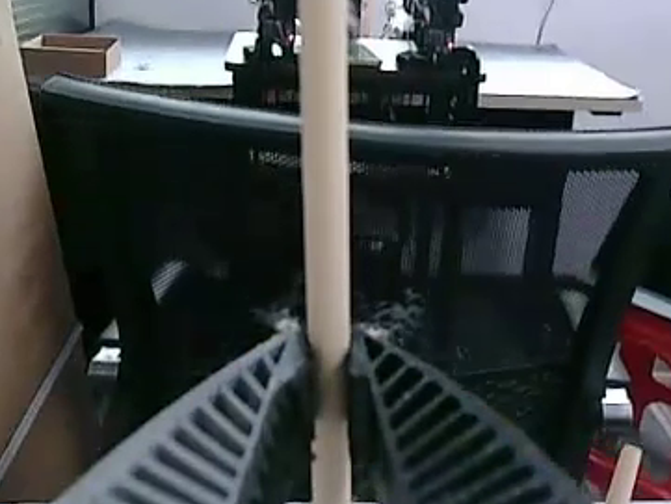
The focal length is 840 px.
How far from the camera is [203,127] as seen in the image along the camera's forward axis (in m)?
0.560

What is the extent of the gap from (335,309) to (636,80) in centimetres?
227.1

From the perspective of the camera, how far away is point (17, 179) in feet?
4.404

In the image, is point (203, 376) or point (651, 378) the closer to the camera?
point (203, 376)

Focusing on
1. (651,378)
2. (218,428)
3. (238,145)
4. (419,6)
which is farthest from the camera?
(651,378)

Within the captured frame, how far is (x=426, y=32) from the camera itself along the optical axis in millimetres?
1202

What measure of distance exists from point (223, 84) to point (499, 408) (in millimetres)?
932

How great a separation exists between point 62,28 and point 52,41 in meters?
0.290

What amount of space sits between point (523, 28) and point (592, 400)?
1.578m

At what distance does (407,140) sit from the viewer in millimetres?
551

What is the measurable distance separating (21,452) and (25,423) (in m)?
0.043

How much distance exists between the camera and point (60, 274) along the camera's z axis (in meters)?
1.490

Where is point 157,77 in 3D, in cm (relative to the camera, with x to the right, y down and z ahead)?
(-32.7, -32.1, 153.4)

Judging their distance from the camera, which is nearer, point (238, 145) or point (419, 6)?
point (238, 145)

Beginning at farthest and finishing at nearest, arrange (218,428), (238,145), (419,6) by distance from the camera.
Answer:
(419,6)
(238,145)
(218,428)

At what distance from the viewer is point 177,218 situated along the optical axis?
663 mm

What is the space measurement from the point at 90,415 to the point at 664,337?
1022 millimetres

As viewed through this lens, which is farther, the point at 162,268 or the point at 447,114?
the point at 447,114

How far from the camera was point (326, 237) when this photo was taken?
12.2 centimetres

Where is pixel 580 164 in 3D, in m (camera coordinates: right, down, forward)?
(0.168, -0.060, 0.567)

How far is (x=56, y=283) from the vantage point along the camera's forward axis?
1.468 meters

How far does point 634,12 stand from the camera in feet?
7.007

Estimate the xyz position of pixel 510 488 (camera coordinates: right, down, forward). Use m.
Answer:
(0.020, 0.026, 0.096)
